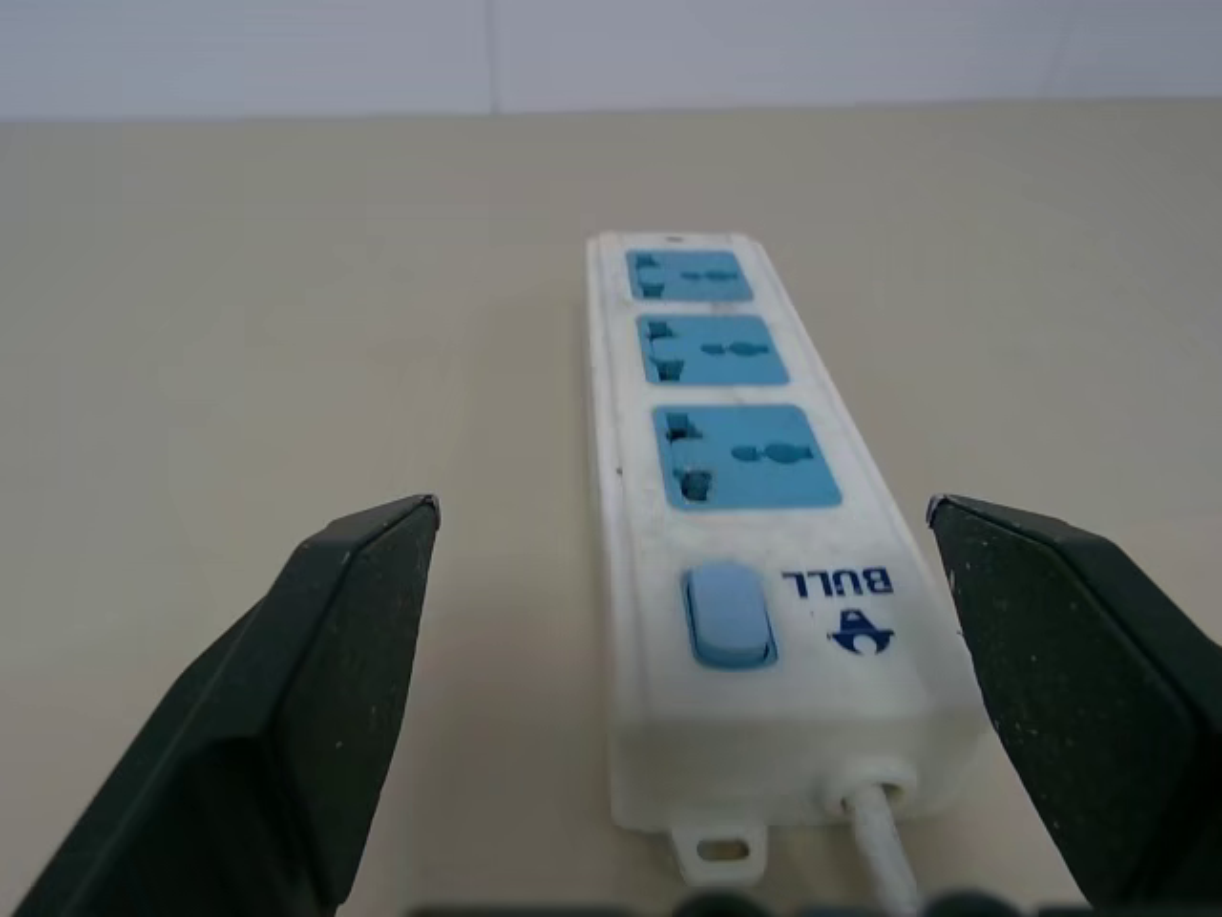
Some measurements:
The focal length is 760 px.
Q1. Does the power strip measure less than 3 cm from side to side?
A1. nope

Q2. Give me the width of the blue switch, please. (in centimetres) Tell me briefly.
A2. The blue switch is roughly 1.2 cm across.

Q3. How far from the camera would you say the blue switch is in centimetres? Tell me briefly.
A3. Along the camera's viewing axis, the blue switch is 11.3 cm out.

